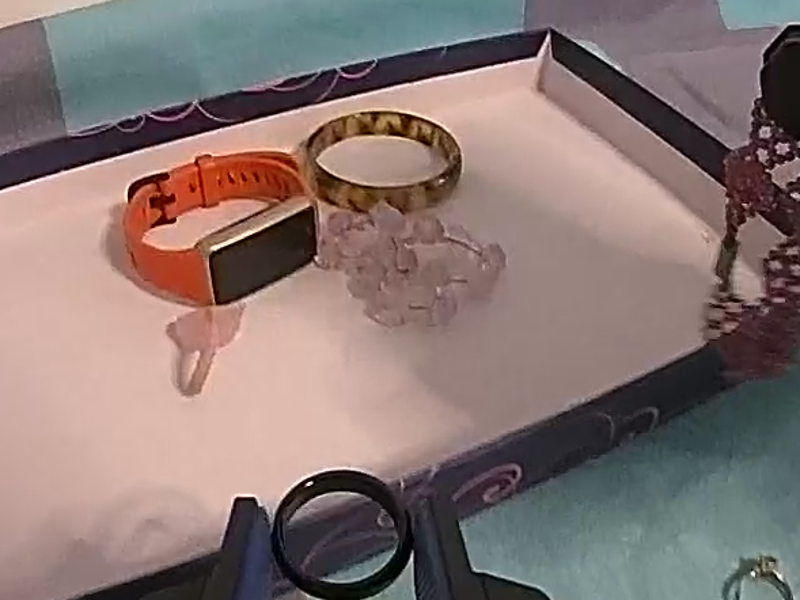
[request] If each half of the frame held a separate inventory, which half's inventory, left or right, would contain the orange smartwatch?
(A) left (B) right
[reply] A
[request] To keep the orange smartwatch in the shot while discarding one half, left or right, which half goes?
(A) right (B) left
[reply] A
